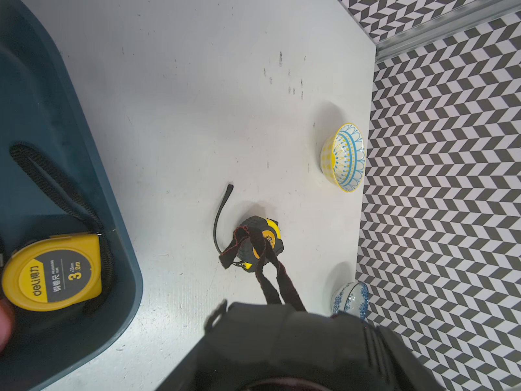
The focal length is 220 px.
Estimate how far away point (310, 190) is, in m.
0.469
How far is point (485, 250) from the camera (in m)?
0.489
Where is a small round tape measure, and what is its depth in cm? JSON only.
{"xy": [52, 274], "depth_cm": 17.5}
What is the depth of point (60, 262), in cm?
17.8
